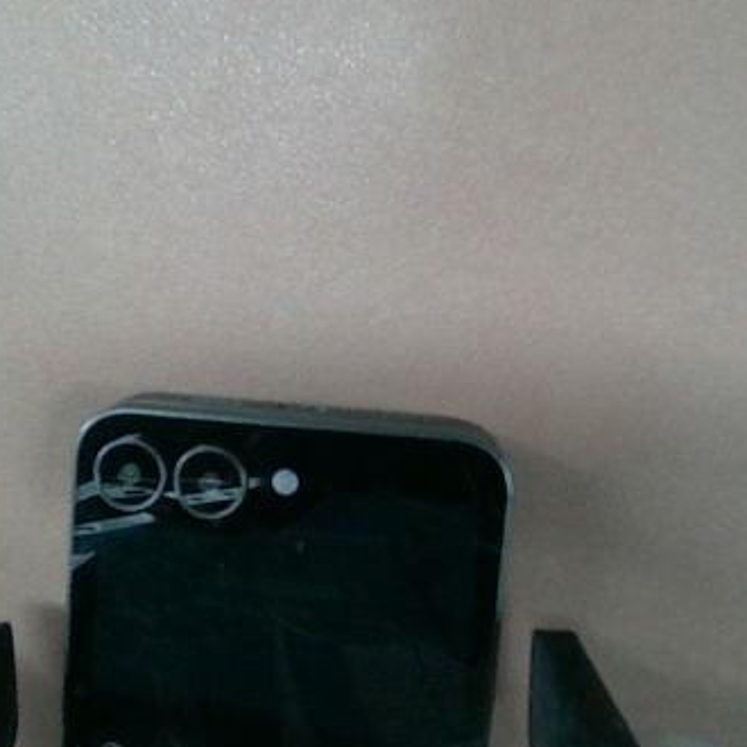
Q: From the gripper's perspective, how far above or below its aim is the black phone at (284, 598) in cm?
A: 1.8 centimetres up
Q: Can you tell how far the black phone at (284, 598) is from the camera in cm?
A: About 14.4 centimetres
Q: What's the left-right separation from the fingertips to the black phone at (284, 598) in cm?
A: 0.2 centimetres to the right
